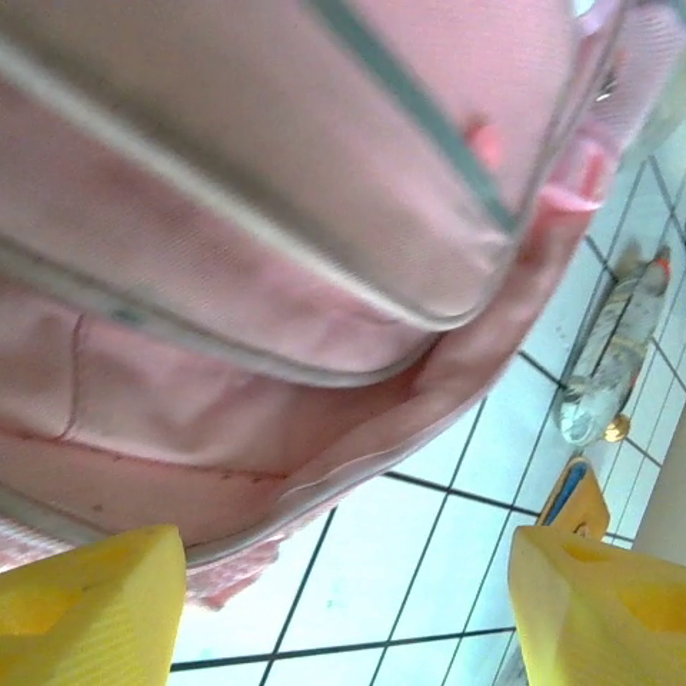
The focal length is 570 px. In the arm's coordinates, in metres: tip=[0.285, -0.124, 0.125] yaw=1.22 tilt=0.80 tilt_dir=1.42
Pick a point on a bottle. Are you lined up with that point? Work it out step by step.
Bottle: at (610, 358)
Spot straight below the gripper: (139, 418)
Offset right in the picture ≈ 0.355 m
Offset up in the picture ≈ -0.073 m (measured parallel to the ground, though from here the point appears above the landing spot)
Picture right, in the arm's axes = (cos(yaw), sin(yaw)) = (cos(1.22), sin(1.22)) = (0.344, 0.939)
Picture up, in the arm's axes = (-sin(yaw), cos(yaw)) = (-0.939, 0.344)
Move = offset right × picture right + offset up × picture up = 0.355 × (0.344, 0.939) + (-0.073) × (-0.939, 0.344) = (0.191, 0.308) m
Target = tip + move = (0.285, -0.124) + (0.191, 0.308) = (0.476, 0.184) m
Distance to move = √(0.191² + 0.308²) = 0.362 m
Lined up (within 0.02 m)? 0.362 ≥ 0.02, so no
